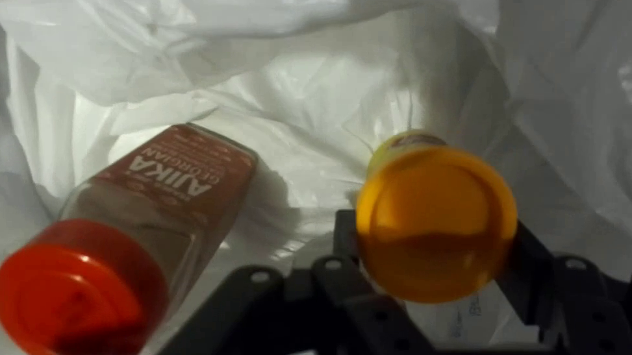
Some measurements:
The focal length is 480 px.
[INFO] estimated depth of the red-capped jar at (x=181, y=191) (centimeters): 17
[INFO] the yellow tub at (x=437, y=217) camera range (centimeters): 15
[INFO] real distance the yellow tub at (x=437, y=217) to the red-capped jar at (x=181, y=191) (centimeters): 9
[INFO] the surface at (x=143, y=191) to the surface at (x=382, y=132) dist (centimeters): 10
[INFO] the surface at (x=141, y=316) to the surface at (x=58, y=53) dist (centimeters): 10
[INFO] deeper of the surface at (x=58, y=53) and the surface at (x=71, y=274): surface at (x=58, y=53)
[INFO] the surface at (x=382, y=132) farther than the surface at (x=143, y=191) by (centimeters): 5
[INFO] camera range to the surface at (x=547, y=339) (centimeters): 11
